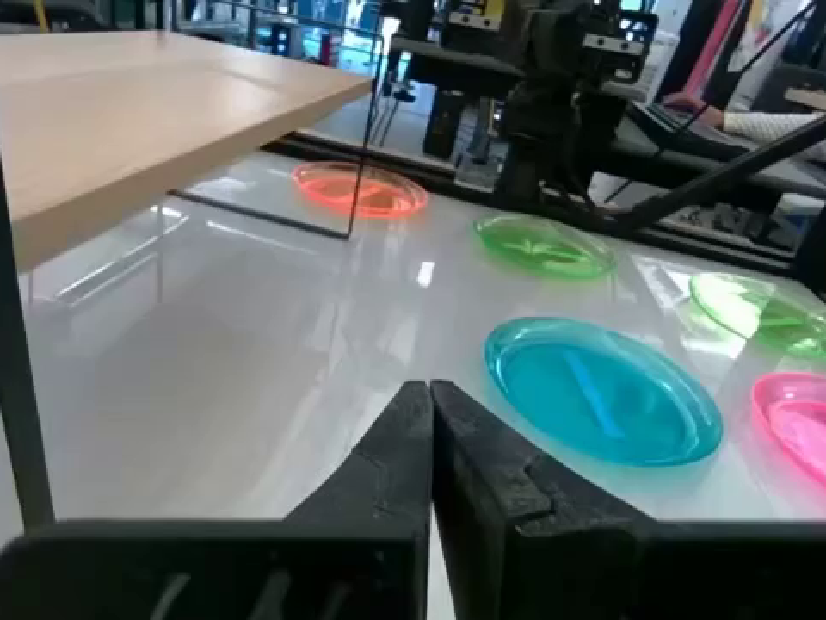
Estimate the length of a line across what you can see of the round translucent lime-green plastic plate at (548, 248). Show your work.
Actual span: about 15.5 cm
Edges: (475, 224), (611, 269)
Span in the image = sqrt((611 - 475)^2 + (269 - 224)^2) = 143 px
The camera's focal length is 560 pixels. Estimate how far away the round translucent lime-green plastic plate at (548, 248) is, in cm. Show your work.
Distance = focal length * actual span / span in the image = 560 * 15.5 / 143 = 60.7 cm
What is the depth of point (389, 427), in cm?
8.3
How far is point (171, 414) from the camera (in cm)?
30.4
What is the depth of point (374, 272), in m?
0.497
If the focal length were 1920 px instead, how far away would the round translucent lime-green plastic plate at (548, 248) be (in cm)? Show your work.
Distance = focal length * actual span / span in the image = 1920 * 15.5 / 143 = 208.1 cm
